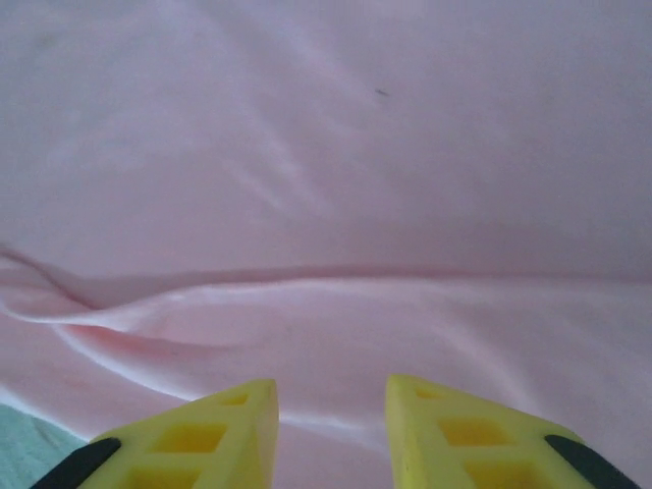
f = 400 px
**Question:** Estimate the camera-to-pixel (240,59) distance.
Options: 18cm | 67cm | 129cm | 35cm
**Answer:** 18cm

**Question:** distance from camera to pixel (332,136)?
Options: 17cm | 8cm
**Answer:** 17cm

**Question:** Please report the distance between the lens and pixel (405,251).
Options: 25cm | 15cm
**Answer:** 15cm

